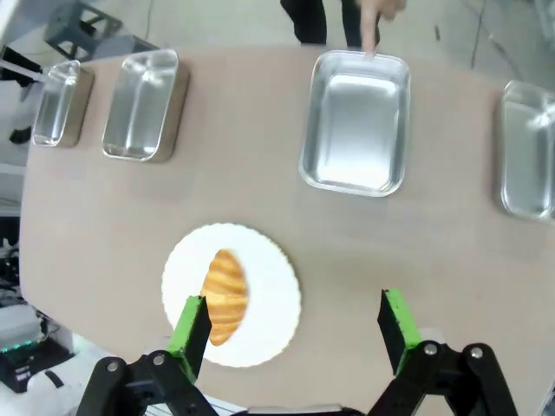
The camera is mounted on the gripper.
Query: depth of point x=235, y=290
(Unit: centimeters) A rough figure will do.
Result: 42cm
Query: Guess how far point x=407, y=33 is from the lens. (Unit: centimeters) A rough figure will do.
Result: 123cm
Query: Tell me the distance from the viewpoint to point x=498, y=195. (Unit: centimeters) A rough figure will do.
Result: 35cm
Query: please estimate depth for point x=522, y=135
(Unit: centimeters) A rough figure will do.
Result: 36cm
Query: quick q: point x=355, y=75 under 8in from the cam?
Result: no
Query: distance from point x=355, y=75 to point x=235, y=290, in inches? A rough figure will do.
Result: 14in
